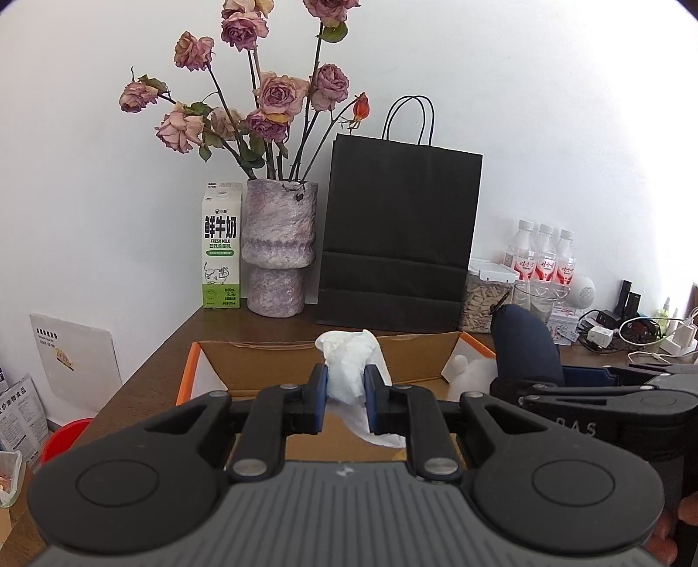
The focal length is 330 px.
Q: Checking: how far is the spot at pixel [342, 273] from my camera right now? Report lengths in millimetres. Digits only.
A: 548
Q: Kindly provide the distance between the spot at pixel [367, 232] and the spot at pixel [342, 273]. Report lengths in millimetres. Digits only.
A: 80
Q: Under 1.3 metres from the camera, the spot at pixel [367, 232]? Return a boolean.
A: true
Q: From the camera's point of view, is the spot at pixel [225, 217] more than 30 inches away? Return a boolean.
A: false
